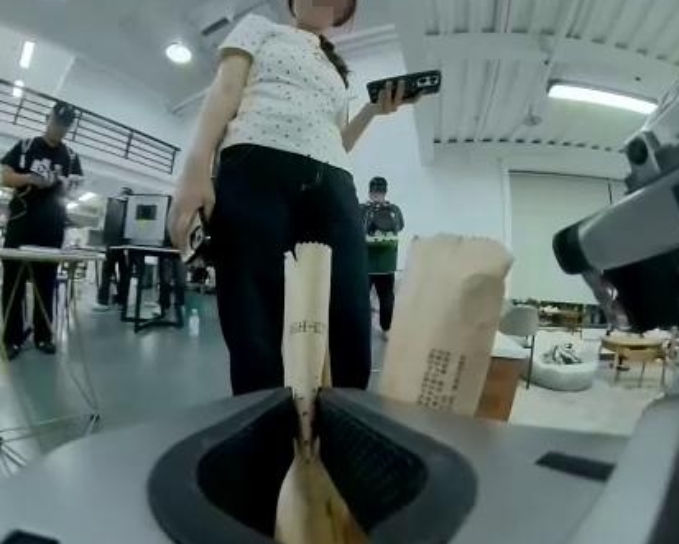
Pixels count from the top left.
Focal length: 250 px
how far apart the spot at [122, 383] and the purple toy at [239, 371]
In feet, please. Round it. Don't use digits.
purple toy not found
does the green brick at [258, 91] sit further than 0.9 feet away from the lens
green brick not visible
